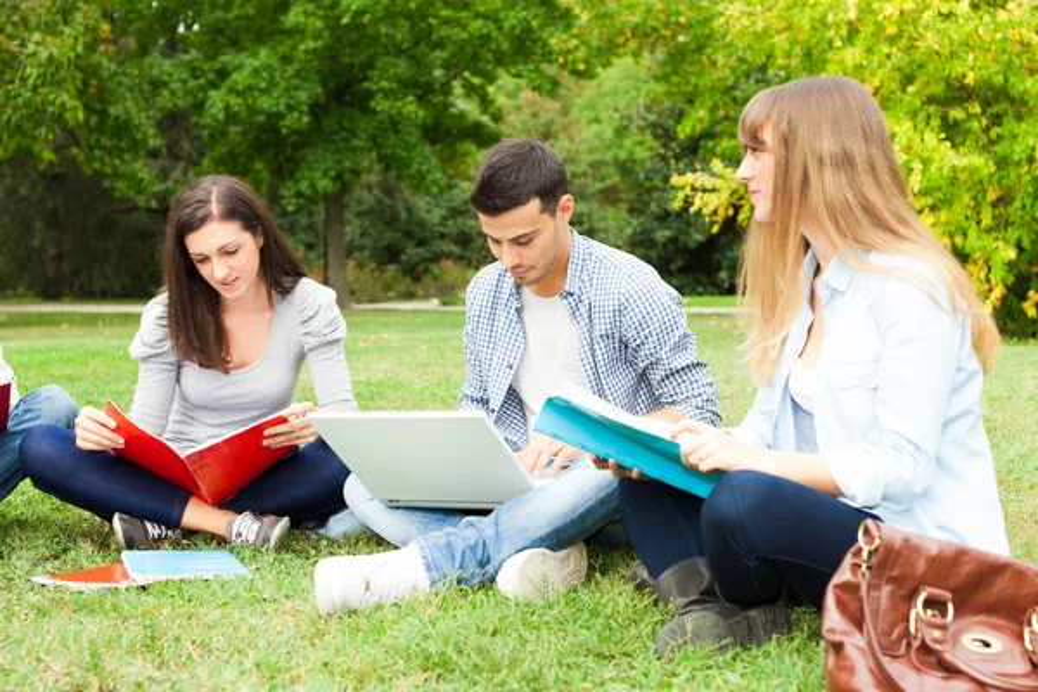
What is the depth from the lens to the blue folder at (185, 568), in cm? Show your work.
Opposite edges: (125, 568), (243, 565)
Actual size across the line of sight: about 33.5 cm
Size in pixels = sqrt((243 - 125)^2 + (568 - 565)^2) = 118 px
Focal length: about 1200 px
Depth = focal length * actual size / size in pixels = 1200 * 33.5 / 118 = 340.7 cm
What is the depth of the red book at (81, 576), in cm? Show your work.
Opposite edges: (34, 583), (126, 570)
Actual size across the line of sight: about 25.2 cm
Size in pixels = sqrt((126 - 34)^2 + (583 - 570)^2) = 93 px
Depth = focal length * actual size / size in pixels = 1200 * 25.2 / 93 = 325.2 cm
